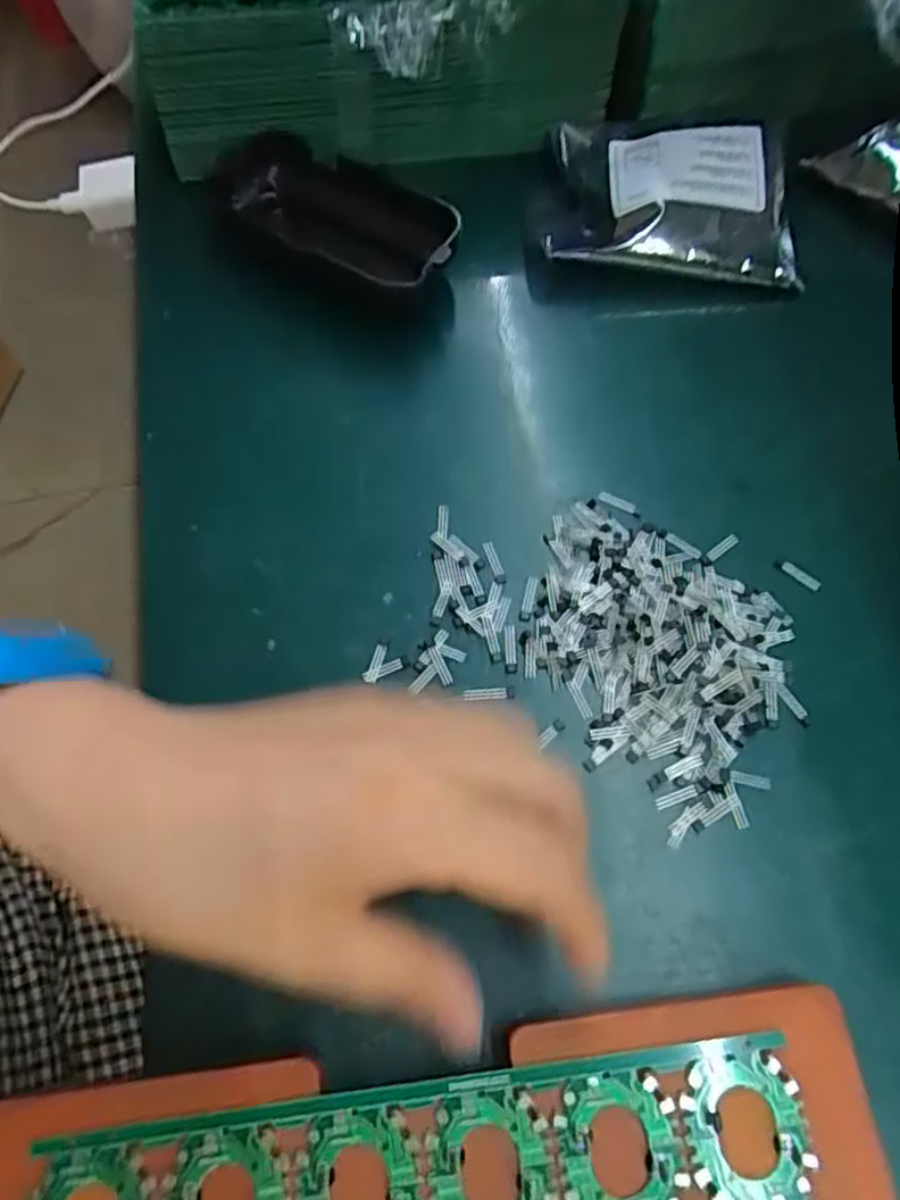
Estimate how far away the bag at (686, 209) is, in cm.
33.6
